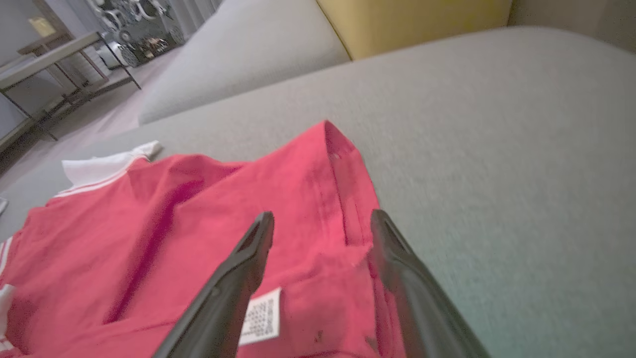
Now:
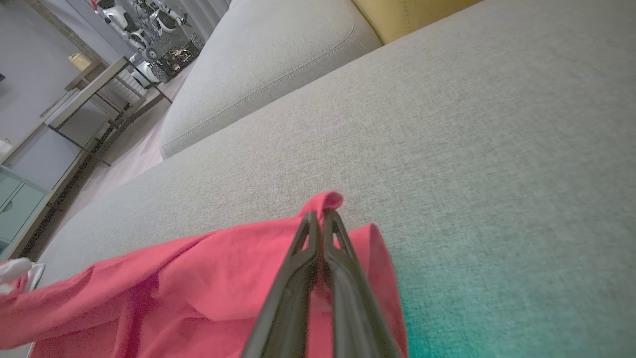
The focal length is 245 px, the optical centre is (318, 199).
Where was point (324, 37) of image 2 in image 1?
[308, 49]
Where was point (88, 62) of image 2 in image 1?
[52, 30]
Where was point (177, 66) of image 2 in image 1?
[149, 54]
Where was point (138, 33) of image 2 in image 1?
[113, 12]
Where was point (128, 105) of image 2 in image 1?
[87, 83]
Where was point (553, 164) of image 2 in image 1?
[438, 127]
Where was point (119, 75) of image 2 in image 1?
[84, 50]
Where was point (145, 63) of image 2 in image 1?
[115, 44]
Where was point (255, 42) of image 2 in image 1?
[247, 42]
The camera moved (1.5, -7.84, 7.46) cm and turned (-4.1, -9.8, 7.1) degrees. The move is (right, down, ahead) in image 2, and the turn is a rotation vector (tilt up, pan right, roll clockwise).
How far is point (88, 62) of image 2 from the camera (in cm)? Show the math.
Same point in image 1: (52, 30)
Lens distortion: too large to triangulate
Estimated depth ≈ 234.2 cm
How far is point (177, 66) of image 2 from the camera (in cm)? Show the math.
Same point in image 1: (149, 54)
Lens distortion: small
Corrected for the turn = (149, 54) rotated by (4.1, 9.8, -7.1) degrees = (184, 64)
Disparity in x = 184 - 177 = 7 px, too small to triangulate
Estimated depth ≈ 273.8 cm
